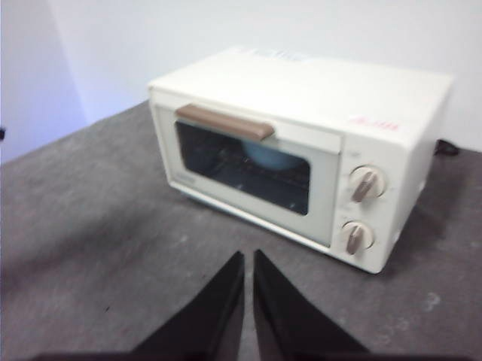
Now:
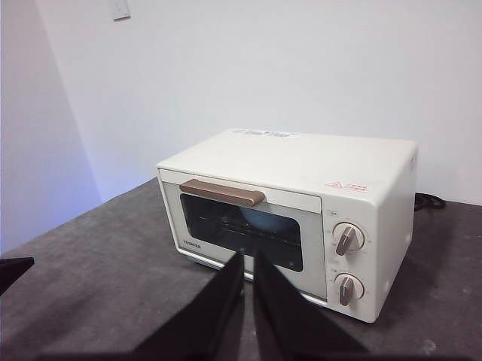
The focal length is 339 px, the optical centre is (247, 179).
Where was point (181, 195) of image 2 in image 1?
[176, 123]
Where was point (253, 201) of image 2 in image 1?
[260, 136]
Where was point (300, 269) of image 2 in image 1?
[304, 213]
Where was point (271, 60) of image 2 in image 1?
out of view
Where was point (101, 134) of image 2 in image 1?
[84, 49]
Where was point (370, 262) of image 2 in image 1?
[387, 211]
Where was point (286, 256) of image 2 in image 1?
[288, 197]
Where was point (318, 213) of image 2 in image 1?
[336, 153]
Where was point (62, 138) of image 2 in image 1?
[41, 51]
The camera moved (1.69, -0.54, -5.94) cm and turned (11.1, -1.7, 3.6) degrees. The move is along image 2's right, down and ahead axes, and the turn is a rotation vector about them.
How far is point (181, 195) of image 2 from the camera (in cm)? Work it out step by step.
Match in image 1: (176, 123)
Lens distortion: small
Without the rotation = (176, 123) rotated by (-11.1, 1.7, -3.6) degrees = (186, 193)
Parallax in x = 186 − 181 = 5 px, too small to triangulate
Estimated depth ≈ 55.9 cm
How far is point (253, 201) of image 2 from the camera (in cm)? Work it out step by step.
Match in image 1: (260, 136)
Lens distortion: small
Without the rotation = (260, 136) rotated by (-11.1, 1.7, -3.6) degrees = (269, 201)
Parallax in x = 269 − 253 = 16 px
Pixels from centre = 269 − 247 = 22 px
Depth = (focal length × move right − pixels from centre × move ahead) ÷ parallax = (339 × 1.69 − 22 × (-5.94)) ÷ 16 = (572.91 − (-130.68)) ÷ 16 = 703.59 ÷ 16 = 44.0 cm
